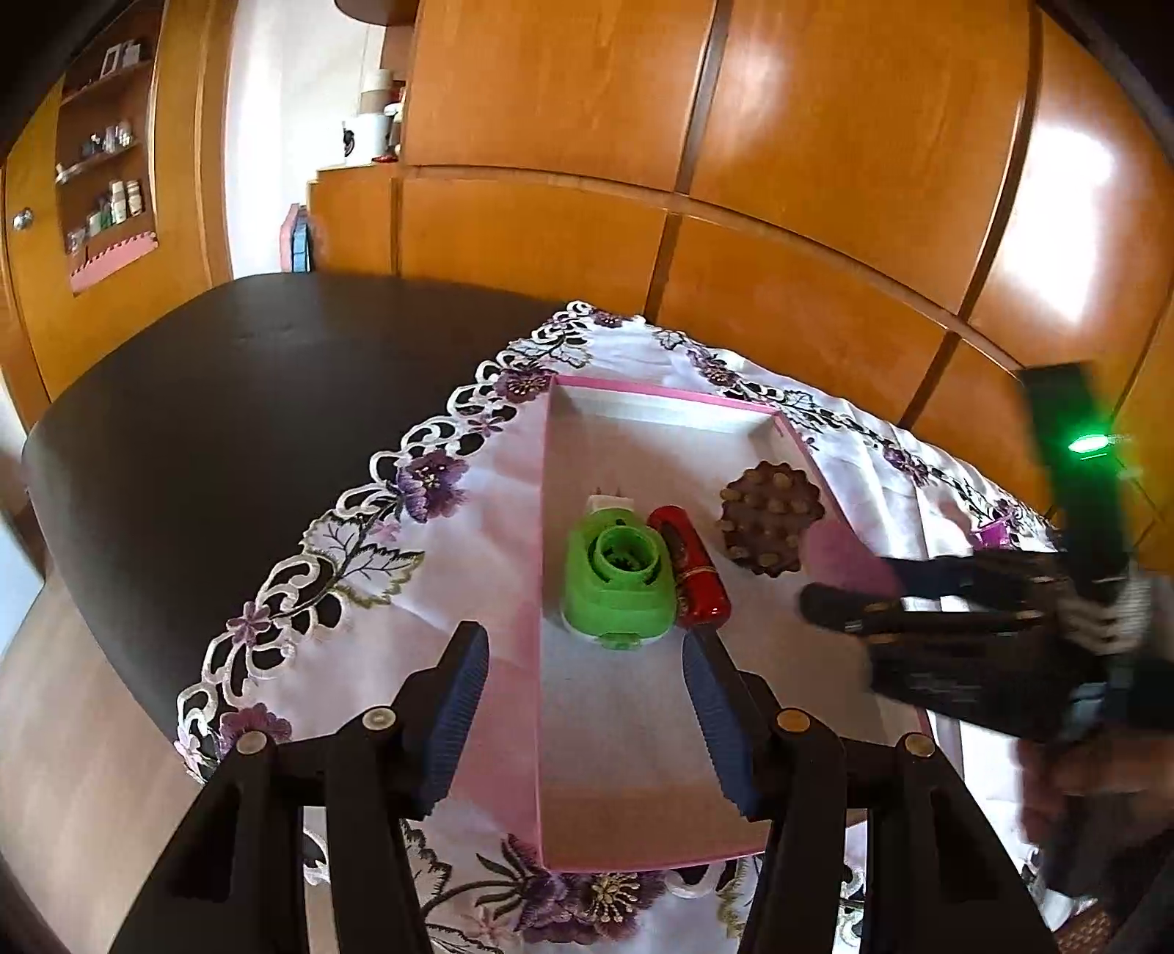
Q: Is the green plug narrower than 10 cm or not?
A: yes
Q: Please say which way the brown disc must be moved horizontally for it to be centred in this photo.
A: left
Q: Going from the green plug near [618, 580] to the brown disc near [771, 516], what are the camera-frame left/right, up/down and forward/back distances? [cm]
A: 8.6 cm right / 2.6 cm up / 4.2 cm forward
